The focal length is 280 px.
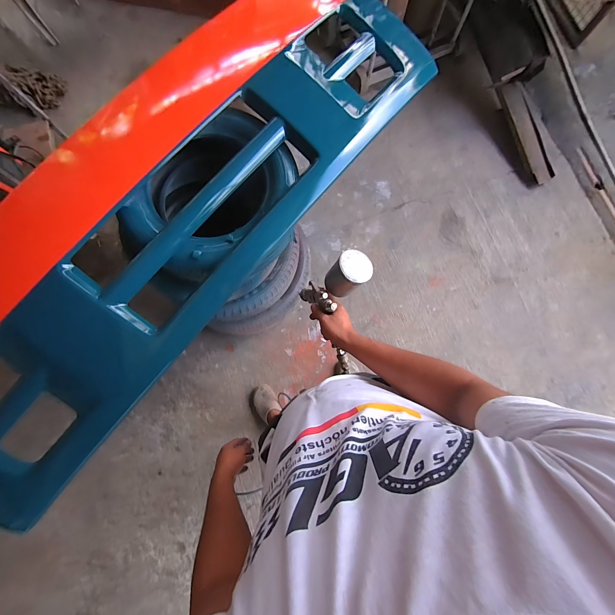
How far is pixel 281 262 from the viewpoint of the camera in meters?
1.097

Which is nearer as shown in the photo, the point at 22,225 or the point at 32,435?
the point at 32,435

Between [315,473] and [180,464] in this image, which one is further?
[180,464]

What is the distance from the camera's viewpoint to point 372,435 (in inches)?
12.51

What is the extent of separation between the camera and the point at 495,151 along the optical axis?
1.684 m

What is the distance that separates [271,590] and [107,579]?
1.578 m

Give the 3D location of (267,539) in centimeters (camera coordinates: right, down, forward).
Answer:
(-3.6, 21.0, 25.1)

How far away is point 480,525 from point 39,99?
2.680 meters

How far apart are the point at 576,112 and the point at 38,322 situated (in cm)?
295.1

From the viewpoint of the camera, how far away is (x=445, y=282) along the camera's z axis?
1514mm

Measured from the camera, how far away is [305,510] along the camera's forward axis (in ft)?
0.826

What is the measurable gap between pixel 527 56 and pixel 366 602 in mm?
2336

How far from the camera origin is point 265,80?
93.2 cm

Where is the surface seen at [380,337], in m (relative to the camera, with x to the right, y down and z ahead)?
(0.383, 0.159, 1.456)

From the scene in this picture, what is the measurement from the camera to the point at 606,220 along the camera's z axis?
1.623 meters

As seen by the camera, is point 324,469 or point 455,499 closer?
point 455,499

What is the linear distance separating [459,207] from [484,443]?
1716mm

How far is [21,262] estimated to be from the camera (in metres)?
1.346

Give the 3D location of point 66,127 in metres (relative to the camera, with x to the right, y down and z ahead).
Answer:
(-1.453, -1.085, 1.675)

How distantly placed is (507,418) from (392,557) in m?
0.179

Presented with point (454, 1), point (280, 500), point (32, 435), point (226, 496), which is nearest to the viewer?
point (280, 500)

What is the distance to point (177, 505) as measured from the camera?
1.219m

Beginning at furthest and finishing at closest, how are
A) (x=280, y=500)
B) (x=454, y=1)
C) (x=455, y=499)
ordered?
(x=454, y=1) > (x=280, y=500) > (x=455, y=499)
